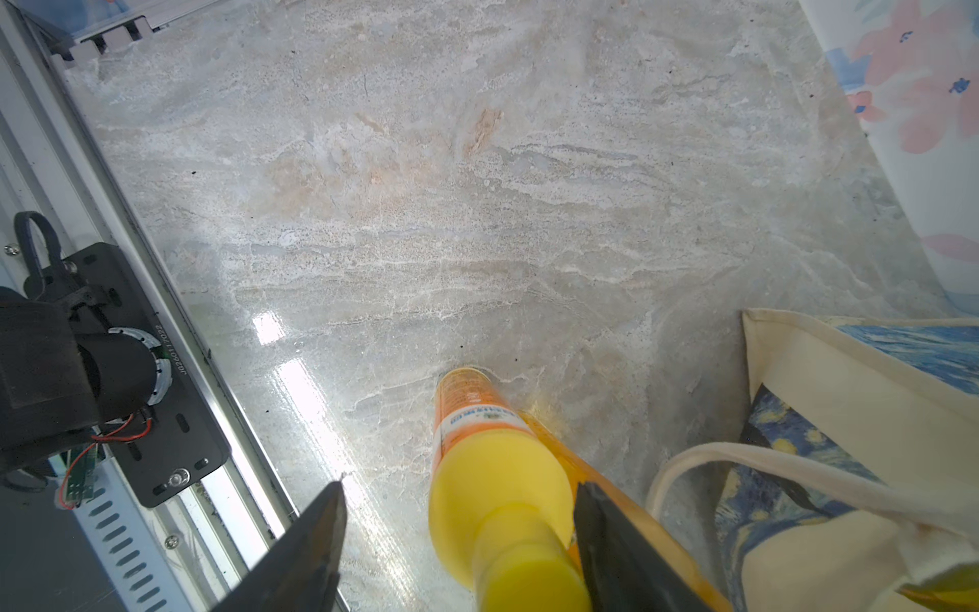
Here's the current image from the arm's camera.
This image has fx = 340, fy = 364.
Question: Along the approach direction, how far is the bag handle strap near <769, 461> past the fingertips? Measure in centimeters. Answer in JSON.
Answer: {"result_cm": 9}

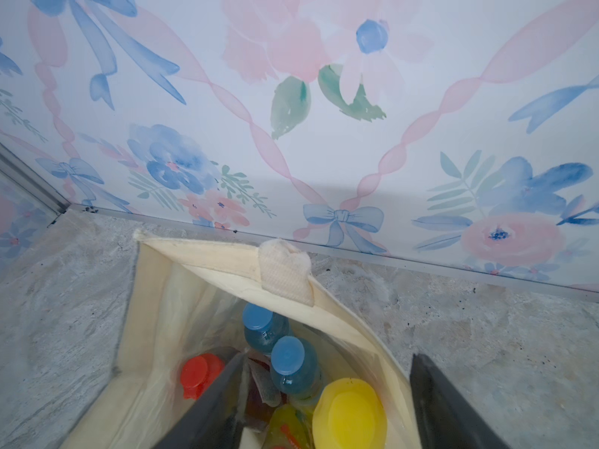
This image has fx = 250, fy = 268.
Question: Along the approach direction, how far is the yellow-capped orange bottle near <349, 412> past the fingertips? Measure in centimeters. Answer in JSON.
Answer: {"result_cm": 3}

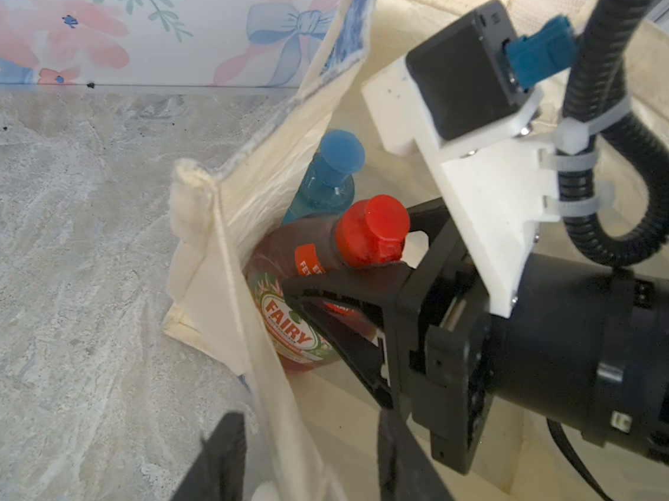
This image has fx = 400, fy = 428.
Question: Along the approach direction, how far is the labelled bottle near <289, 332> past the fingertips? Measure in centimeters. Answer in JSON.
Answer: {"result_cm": 14}

